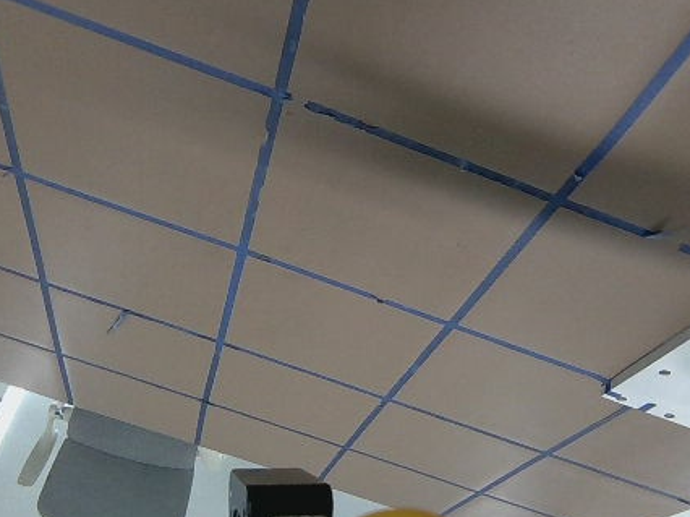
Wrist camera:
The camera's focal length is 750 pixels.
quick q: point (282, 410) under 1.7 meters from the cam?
Yes
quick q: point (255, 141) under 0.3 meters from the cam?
No
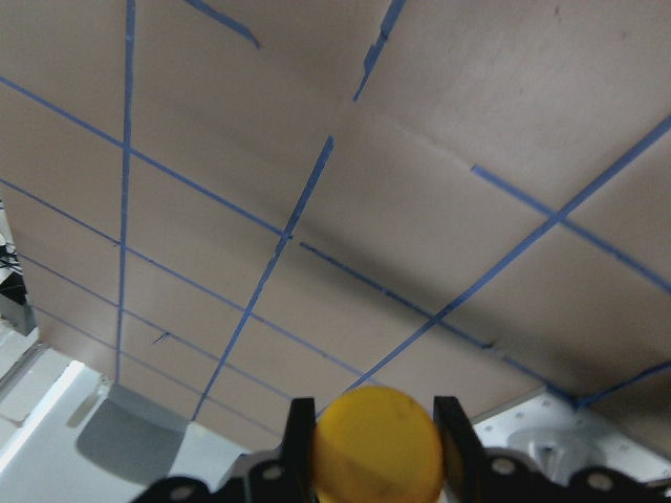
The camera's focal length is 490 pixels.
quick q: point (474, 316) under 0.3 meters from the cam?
No
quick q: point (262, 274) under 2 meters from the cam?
Yes
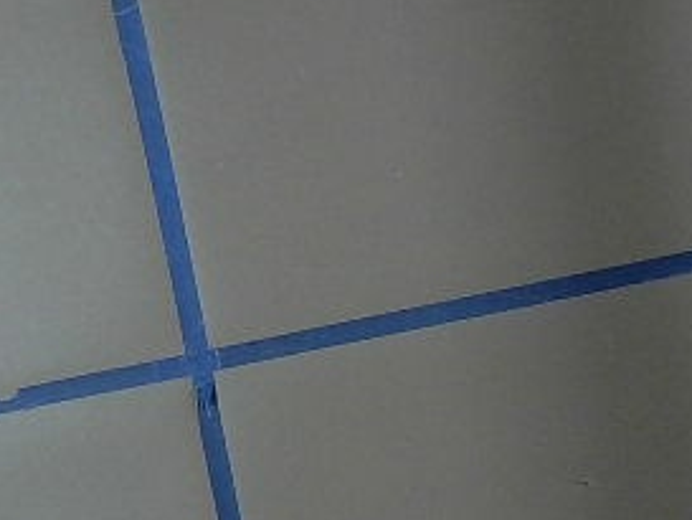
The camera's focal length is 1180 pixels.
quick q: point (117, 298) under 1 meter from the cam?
Yes
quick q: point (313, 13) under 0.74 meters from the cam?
Yes
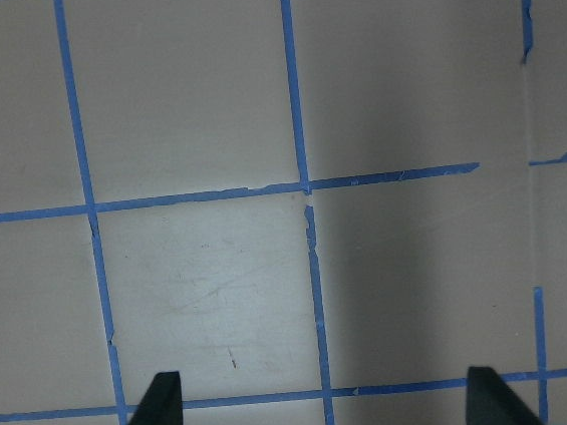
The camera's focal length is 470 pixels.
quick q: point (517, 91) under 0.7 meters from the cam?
Yes
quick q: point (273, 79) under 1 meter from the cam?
Yes
